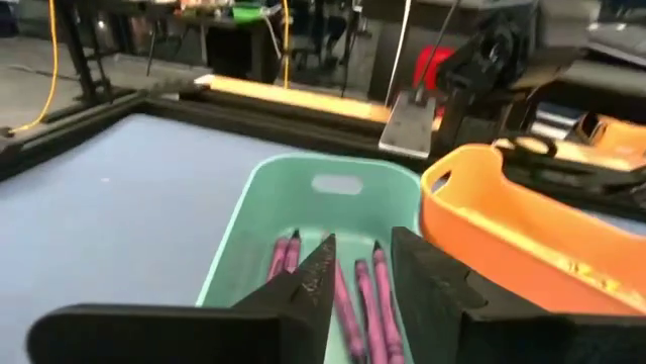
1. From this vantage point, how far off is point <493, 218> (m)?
around 0.26 metres
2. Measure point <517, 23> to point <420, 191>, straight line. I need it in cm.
around 15 centimetres
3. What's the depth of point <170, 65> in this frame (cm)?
around 314 centimetres
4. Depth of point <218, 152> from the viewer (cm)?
around 33 centimetres
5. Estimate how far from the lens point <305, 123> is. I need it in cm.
around 38 centimetres
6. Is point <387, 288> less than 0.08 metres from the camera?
no
